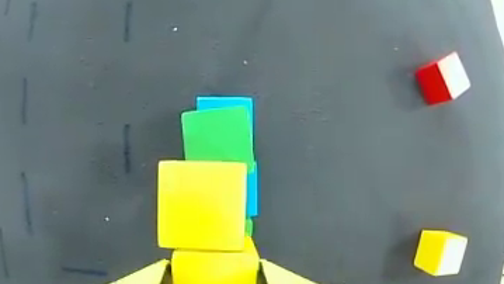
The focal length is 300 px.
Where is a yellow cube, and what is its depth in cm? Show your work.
Pixel: (201, 194)
Endpoints: (157, 204), (244, 207)
Span in pixels = sqrt((244 - 157)^2 + (207 - 204)^2) = 87 px
Real span ≈ 3.0 cm
Depth = focal length * real span / span in pixels = 300 * 3.0 / 87 = 10.3 cm
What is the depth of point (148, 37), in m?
0.189
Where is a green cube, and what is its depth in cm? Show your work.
Pixel: (216, 132)
Endpoints: (184, 141), (251, 136)
Span in pixels = sqrt((251 - 184)^2 + (141 - 136)^2) = 67 px
Real span ≈ 2.9 cm
Depth = focal length * real span / span in pixels = 300 * 2.9 / 67 = 13.0 cm
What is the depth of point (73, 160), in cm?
18.7
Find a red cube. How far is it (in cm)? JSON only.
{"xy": [444, 82], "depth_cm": 15.9}
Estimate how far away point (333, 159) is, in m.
0.187
